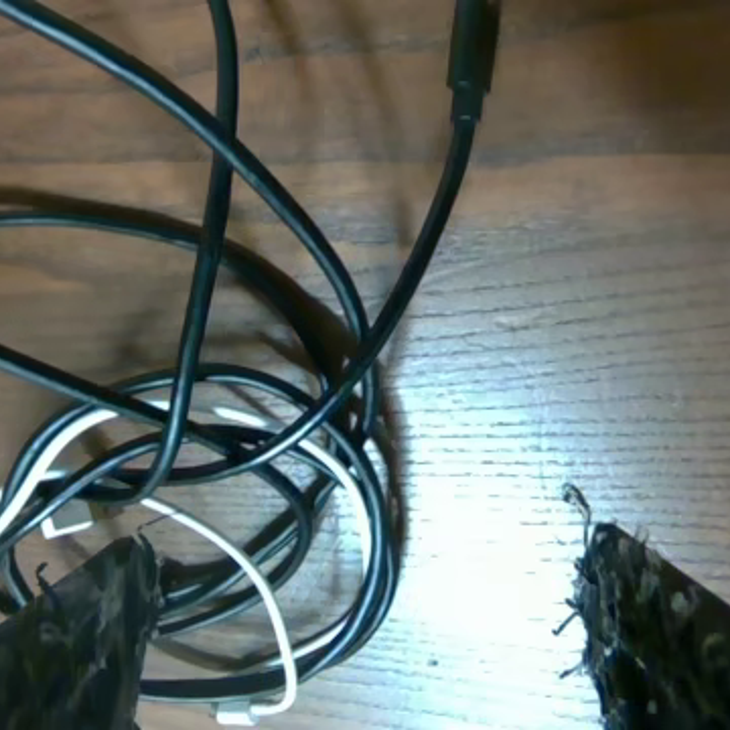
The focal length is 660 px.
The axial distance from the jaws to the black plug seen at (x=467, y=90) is 8.5 centimetres.
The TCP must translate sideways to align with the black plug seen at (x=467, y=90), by 2.5 centimetres to the right.
